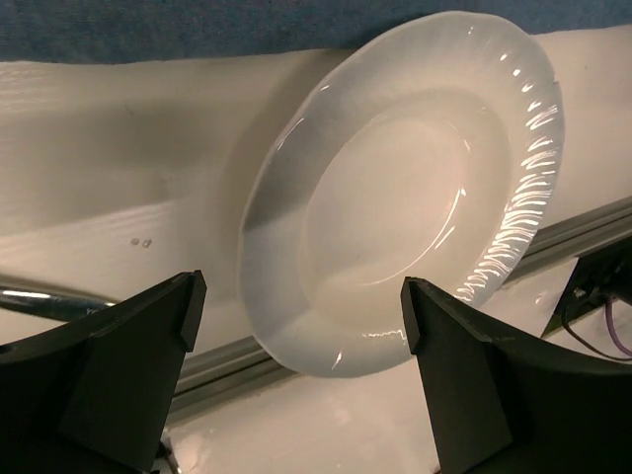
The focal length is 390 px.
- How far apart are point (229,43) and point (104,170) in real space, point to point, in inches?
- Somewhere around 2.8in.
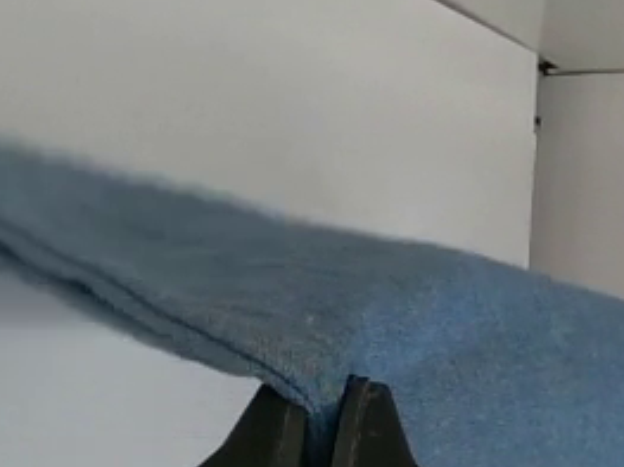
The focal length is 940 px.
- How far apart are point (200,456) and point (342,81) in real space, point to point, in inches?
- Somewhere around 11.5in.
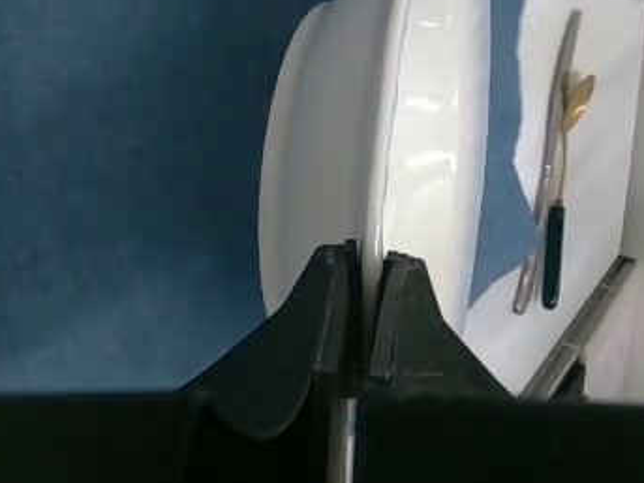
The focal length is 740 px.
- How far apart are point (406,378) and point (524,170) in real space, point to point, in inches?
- Somewhere around 17.0in.
